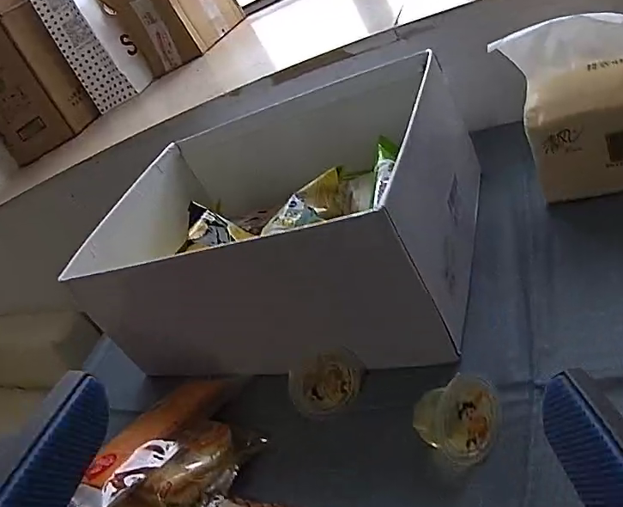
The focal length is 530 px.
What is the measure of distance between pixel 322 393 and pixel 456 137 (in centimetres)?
21.4

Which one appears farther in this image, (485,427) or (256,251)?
(256,251)

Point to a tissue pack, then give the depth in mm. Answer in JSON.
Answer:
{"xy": [618, 120], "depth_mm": 295}

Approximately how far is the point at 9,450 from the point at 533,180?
0.403 meters

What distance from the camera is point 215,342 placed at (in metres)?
0.370

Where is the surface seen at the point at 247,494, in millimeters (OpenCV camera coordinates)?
(-40, 150, 302)

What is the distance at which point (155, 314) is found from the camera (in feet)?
1.210

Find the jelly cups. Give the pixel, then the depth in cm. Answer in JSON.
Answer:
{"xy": [326, 382], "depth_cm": 31.6}

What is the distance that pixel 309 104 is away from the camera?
0.446m

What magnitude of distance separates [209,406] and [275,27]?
0.599 metres

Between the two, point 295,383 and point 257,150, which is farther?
point 257,150

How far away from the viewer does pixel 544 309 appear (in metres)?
0.300

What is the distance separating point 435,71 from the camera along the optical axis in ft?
1.209

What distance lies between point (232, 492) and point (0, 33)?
2.948 feet

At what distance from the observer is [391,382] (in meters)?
0.319

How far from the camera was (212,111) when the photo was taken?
1.862 ft

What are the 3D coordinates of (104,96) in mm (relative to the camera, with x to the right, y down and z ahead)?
(-397, -294, 921)

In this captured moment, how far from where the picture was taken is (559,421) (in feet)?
0.326
